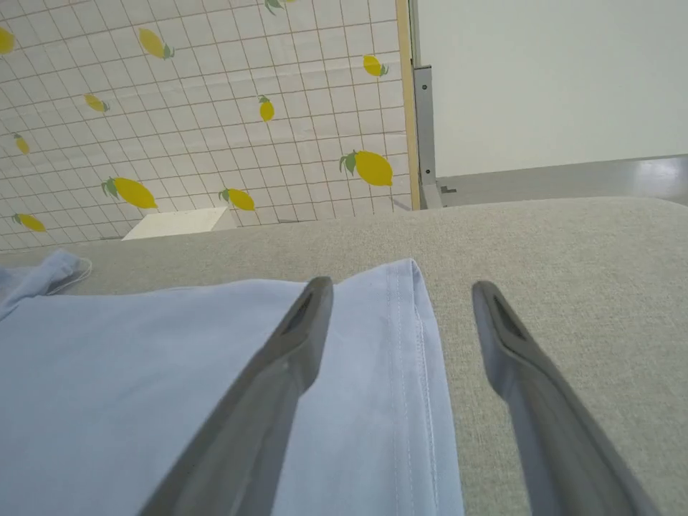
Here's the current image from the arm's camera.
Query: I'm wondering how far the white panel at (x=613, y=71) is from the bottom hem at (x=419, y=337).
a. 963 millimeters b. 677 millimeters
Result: a
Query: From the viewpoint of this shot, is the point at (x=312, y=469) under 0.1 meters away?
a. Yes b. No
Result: b
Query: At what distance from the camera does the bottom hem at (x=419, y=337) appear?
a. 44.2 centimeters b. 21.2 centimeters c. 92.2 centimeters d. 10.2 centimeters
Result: b
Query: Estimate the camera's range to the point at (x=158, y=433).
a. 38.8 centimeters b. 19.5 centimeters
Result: b
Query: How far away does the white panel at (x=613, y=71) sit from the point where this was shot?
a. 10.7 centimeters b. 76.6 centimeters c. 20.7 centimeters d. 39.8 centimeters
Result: b
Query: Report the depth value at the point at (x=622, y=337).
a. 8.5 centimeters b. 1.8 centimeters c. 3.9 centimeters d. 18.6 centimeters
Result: d
